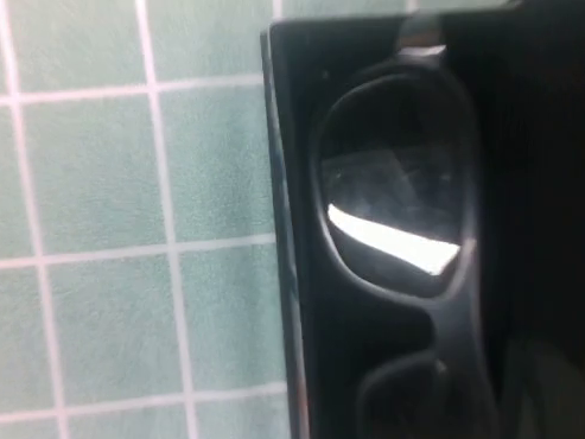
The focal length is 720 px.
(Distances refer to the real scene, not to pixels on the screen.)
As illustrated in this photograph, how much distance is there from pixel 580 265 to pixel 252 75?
10.6 centimetres

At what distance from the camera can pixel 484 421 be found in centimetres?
19.4

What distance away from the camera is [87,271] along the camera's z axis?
8.64 inches

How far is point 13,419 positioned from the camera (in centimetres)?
22.2

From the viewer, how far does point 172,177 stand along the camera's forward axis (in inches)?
8.58

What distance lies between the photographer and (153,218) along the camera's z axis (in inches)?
8.62

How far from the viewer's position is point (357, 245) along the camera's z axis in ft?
0.612

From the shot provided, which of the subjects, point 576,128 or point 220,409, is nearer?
point 576,128

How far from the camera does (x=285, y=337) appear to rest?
0.223 m

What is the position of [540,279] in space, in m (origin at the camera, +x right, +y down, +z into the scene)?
(0.065, 0.016, 0.187)

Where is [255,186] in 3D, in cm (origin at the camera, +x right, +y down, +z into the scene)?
(-1.1, -1.0, 21.9)

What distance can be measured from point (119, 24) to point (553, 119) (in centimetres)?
12.3

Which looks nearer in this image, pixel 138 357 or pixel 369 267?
pixel 369 267

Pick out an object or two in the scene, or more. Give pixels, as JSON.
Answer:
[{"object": "case wall", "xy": [287, 316]}, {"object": "glasses", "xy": [455, 330]}]

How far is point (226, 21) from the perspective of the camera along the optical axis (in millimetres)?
214

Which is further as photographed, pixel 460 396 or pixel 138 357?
pixel 138 357

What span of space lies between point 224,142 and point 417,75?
65mm

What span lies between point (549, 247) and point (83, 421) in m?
0.148
